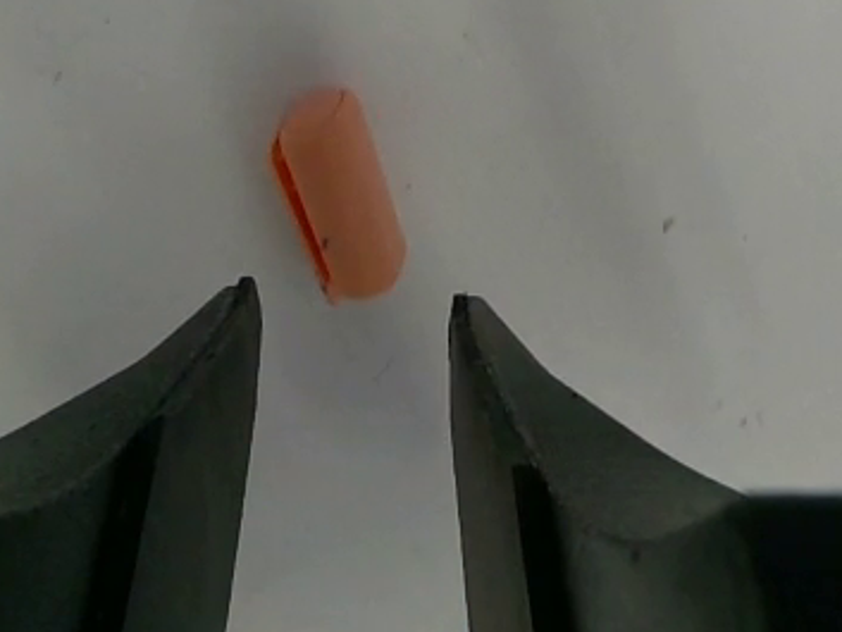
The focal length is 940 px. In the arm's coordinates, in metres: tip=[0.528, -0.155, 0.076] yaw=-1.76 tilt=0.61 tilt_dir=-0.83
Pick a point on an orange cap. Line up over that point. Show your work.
Orange cap: at (325, 158)
Where the gripper would land: (262, 186)
Gap right in the picture ~ 0.008 m
Gap up in the picture ~ 0.011 m
Picture right, in the arm's axes = (cos(yaw), sin(yaw)) = (cos(-1.76), sin(-1.76)) = (-0.188, -0.982)
Picture up, in the arm's axes = (-sin(yaw), cos(yaw)) = (0.982, -0.188)
Move = gap right * picture right + gap up * picture up = 0.008 * (-0.188, -0.982) + 0.011 * (0.982, -0.188) = (0.009, -0.010) m
Goal = tip + move = (0.528, -0.155) + (0.009, -0.010) = (0.537, -0.165) m
Distance to move = sqrt(0.009**2 + (-0.010)**2) = 0.013 m
Lined up before the move (within 0.02 m)? 0.013 < 0.02, so yes
